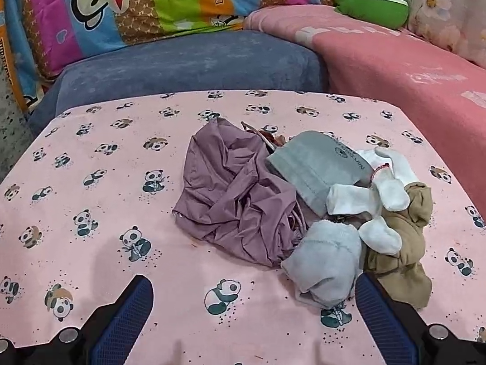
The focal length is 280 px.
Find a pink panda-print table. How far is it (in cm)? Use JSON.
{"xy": [76, 247], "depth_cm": 22.6}
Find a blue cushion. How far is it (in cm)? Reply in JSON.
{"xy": [194, 65], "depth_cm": 59.1}
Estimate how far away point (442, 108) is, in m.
0.419
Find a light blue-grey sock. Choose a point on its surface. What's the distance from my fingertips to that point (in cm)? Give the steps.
Where the fingertips would meet: at (254, 272), depth: about 13.1 cm
Light blue-grey sock: at (325, 260), depth: about 17.3 cm
Ahead = object depth - fingertip depth = 17.3 - 13.1 = 4.2 cm
Right of the fingertips: about 4.6 cm
Down from the fingertips: about 0.5 cm
Straight-line distance = sqrt(ahead^2 + right^2 + down^2) = sqrt(4.2^2 + 4.6^2 + 0.5^2) = 6.2 cm
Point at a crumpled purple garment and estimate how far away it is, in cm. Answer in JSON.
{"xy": [230, 197], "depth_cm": 20.9}
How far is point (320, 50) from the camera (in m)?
0.674
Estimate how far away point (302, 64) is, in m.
0.685
